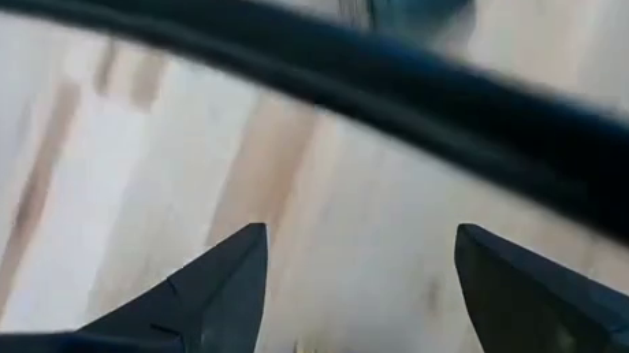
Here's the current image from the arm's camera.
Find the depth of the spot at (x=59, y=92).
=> 21 centimeters
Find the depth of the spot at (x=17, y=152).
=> 21 centimeters
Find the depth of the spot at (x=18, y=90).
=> 21 centimeters
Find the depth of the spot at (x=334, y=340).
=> 21 centimeters
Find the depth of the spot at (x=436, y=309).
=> 21 centimeters
